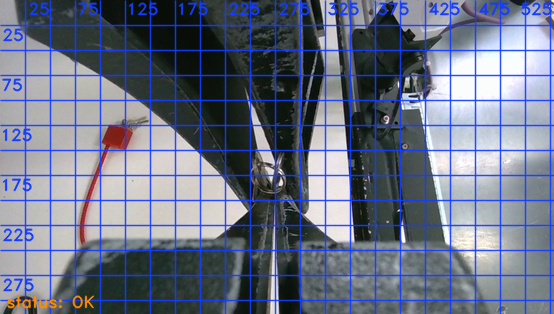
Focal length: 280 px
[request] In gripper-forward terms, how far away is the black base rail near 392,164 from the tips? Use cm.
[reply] In the pointing direction, the distance still to close between the jaws and the black base rail near 392,164 is 20.2 centimeters.
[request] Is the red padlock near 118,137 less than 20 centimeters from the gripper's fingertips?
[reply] No
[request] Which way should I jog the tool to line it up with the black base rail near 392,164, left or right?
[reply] Relative to the end effector, the black base rail near 392,164 falls on the right.
